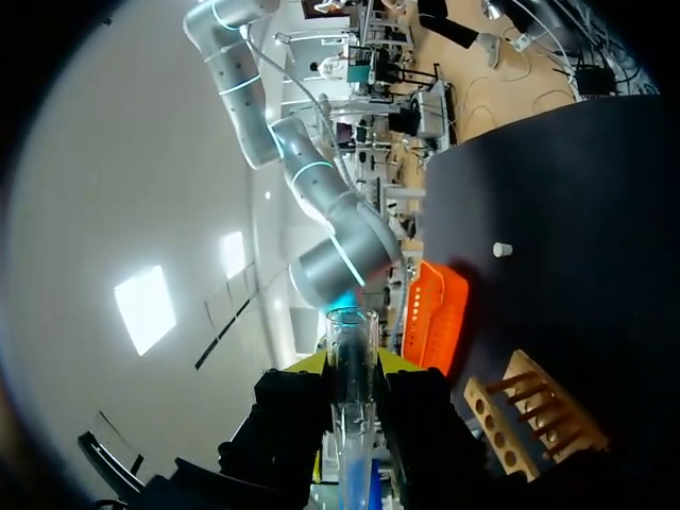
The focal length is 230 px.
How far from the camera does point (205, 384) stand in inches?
75.29

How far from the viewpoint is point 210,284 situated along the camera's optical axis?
2345mm

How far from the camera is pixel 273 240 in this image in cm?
458.7

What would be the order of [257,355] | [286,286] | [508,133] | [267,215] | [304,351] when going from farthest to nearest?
[304,351] → [286,286] → [267,215] → [257,355] → [508,133]

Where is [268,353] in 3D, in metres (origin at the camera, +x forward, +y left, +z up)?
(4.155, 1.688, -1.780)

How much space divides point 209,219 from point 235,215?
712 millimetres

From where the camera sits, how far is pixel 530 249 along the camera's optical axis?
0.237 m

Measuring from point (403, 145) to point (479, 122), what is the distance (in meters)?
2.261

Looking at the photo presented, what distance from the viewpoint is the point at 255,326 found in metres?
3.660

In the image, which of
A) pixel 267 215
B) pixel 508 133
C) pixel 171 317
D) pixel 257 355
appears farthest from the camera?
pixel 267 215

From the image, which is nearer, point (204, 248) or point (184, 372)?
point (184, 372)

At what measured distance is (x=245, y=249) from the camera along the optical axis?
11.250ft

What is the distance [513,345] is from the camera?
263mm

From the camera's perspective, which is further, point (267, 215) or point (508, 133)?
point (267, 215)

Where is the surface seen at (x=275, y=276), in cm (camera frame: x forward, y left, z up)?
(470.7, 163.0, -23.0)

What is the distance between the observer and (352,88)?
4.065 meters

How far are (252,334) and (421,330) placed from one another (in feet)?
11.824

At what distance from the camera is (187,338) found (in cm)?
177.2

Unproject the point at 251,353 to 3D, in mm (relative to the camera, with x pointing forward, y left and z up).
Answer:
(3318, 1666, -1458)

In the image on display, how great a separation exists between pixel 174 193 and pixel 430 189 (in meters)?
2.240

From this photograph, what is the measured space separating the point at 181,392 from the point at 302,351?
4.959 m

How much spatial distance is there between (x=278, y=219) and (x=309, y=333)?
126.27 inches

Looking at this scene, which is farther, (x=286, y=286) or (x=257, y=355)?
(x=286, y=286)
